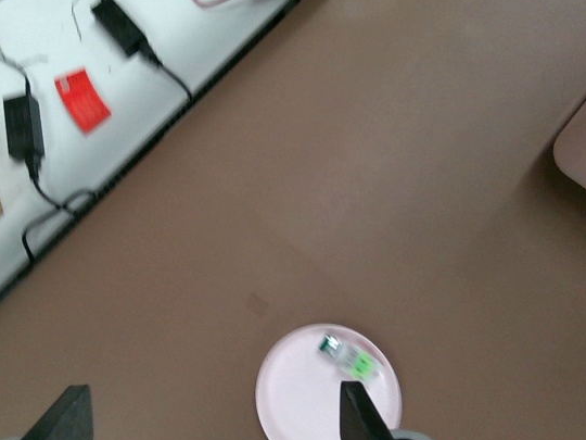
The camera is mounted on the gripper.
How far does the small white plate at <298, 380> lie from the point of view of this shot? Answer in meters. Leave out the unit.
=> 0.563
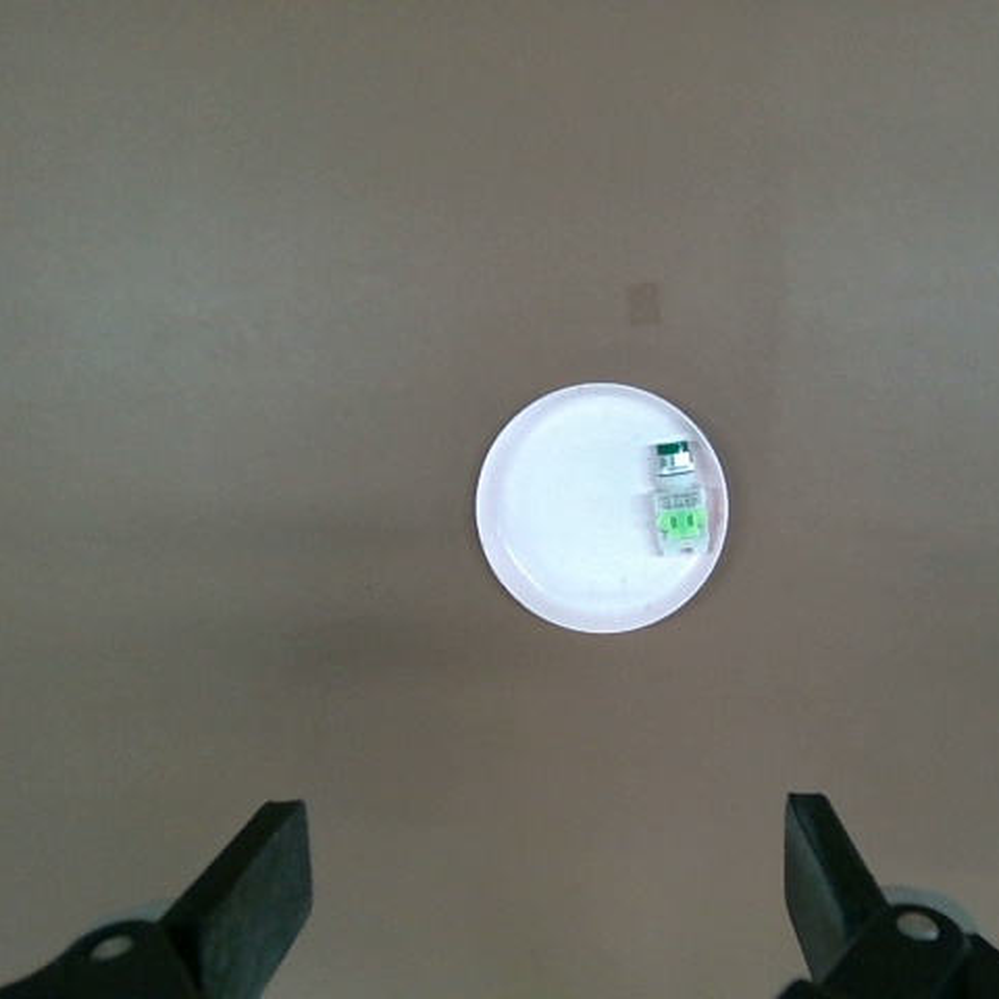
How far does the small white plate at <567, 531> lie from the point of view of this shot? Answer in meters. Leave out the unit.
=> 0.609
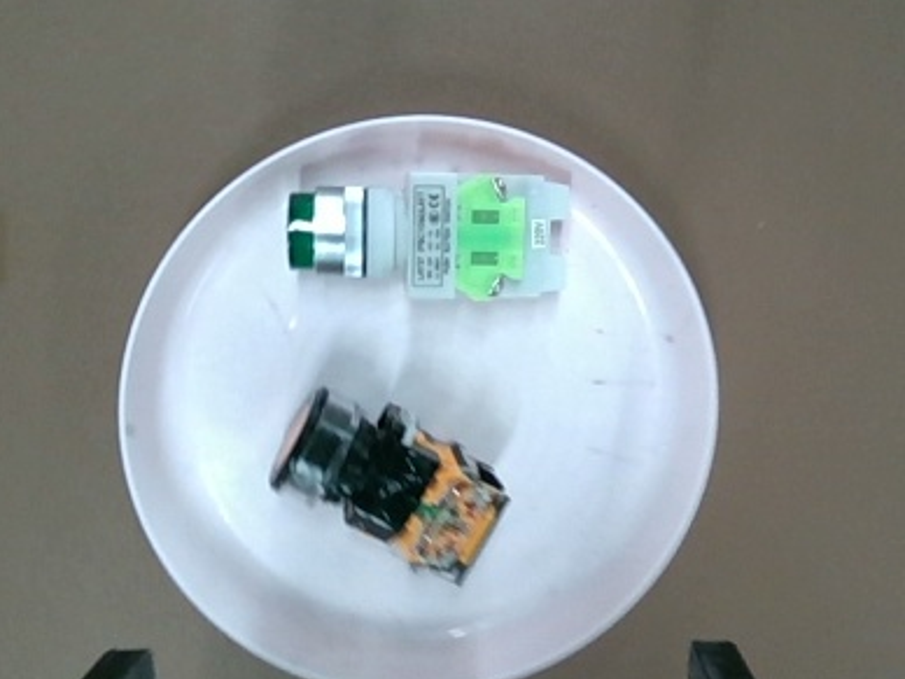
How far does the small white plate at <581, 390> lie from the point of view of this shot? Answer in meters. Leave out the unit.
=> 0.302
